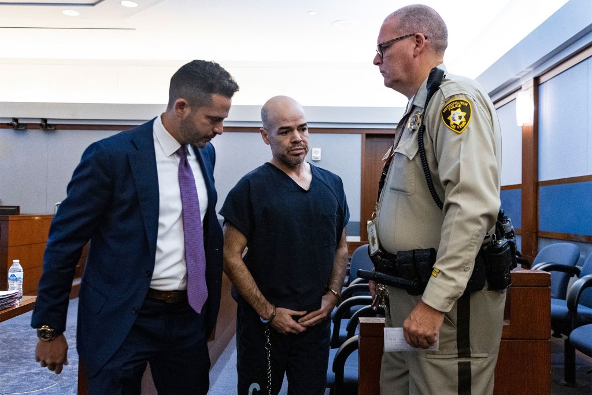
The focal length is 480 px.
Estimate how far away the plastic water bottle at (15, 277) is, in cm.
270.1
